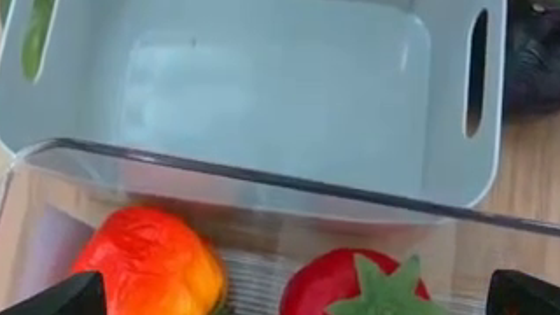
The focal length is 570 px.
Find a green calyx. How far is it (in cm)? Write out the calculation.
Position in the image: (389, 310)
Opposite edges: (328, 313), (445, 313)
Apparent span = 445 − 328 = 117 px
True span ≈ 4.6 cm
Distance = focal length × true span ÷ apparent span = 570 × 4.6 ÷ 117 = 22.4 cm
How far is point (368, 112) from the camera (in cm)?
29.6
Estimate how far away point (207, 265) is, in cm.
22.3
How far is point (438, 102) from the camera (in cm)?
27.5
